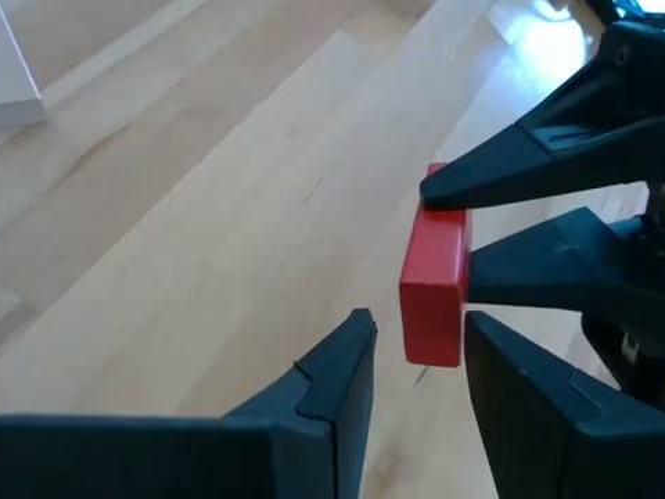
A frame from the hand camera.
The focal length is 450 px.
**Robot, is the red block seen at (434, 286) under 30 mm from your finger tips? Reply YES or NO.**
YES.

